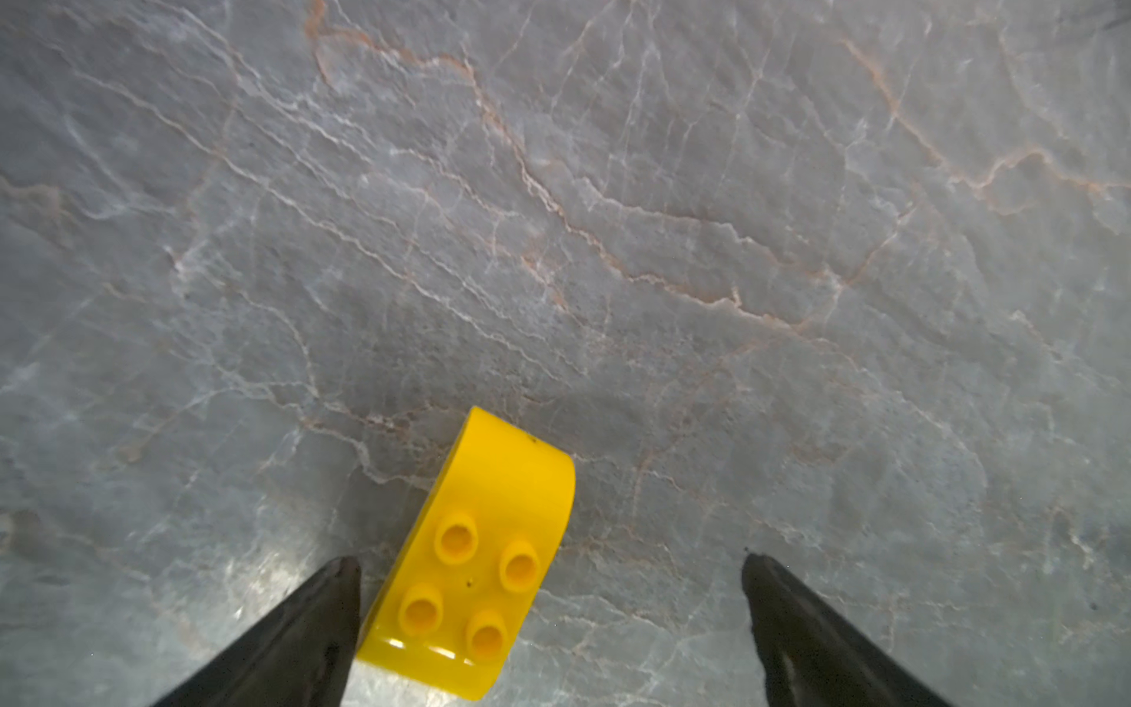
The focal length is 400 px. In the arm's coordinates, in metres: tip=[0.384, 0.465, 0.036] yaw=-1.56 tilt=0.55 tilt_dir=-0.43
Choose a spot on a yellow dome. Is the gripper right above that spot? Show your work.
Yellow dome: pixel (483, 551)
Where the gripper would land: (556, 578)
Offset right in the picture: about -0.018 m
Offset up in the picture: about 0.008 m
Picture right, in the arm's axes = (cos(yaw), sin(yaw)) = (cos(-1.56), sin(-1.56)) = (0.011, -1.000)
Picture up, in the arm's axes = (-sin(yaw), cos(yaw)) = (1.000, 0.011)
Move = offset right * picture right + offset up * picture up = -0.018 * (0.011, -1.000) + 0.008 * (1.000, 0.011) = (0.008, 0.018) m
New position = tip + move = (0.384, 0.465) + (0.008, 0.018) = (0.392, 0.483) m
Length of the move = sqrt(0.008^2 + 0.018^2) = 0.01970 m
Lined up (within 0.02 m)? 0.01970 < 0.02, so yes
